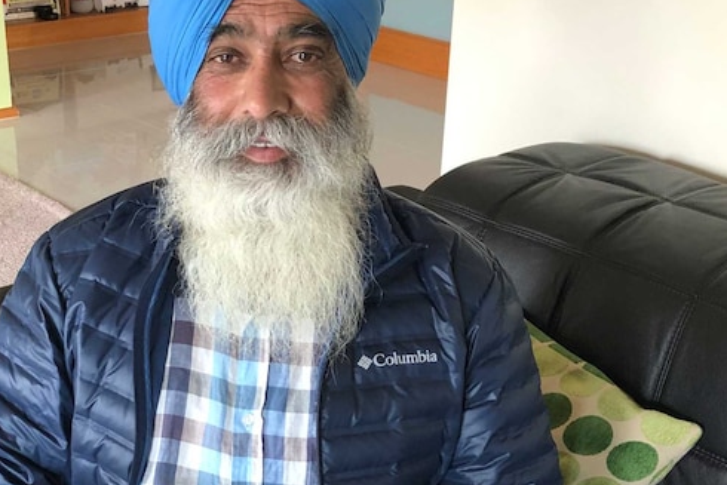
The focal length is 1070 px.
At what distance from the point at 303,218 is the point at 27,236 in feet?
7.47

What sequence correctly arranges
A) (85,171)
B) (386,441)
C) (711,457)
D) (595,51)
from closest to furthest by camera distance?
(386,441) → (711,457) → (595,51) → (85,171)

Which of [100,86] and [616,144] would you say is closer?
[616,144]

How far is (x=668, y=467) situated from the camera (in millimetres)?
1373

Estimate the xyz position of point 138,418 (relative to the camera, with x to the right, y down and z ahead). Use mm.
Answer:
(-243, 191, 1142)

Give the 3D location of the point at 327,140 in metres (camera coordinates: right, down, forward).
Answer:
(-0.04, -0.12, 1.21)

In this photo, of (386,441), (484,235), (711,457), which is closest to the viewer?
(386,441)

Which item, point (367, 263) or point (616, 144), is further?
point (616, 144)

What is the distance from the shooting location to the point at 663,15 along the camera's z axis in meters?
1.96

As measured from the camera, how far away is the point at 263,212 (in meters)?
1.21

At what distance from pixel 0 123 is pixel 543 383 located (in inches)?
137

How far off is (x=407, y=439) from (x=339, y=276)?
0.19 metres

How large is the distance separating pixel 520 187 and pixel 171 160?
660mm

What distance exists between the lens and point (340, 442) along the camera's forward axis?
1.14 metres

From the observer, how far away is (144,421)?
1.14 m

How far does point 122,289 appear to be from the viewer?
1179 mm

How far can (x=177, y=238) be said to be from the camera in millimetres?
1221

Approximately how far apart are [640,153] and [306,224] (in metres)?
1.03

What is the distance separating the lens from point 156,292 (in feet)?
3.83

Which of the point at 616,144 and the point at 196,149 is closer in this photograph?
the point at 196,149

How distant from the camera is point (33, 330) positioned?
1.19 meters

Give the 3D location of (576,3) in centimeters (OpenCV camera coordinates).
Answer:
(41, -46, 209)

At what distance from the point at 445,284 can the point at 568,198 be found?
0.51 metres
